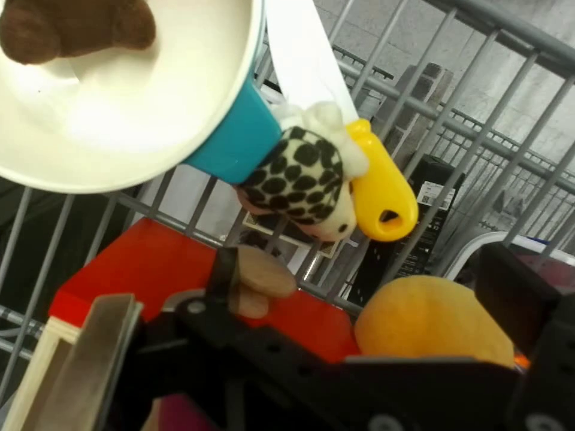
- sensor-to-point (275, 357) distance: 9 cm
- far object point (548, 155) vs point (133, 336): Point (548, 155)
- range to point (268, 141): 15 cm
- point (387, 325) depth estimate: 19 cm
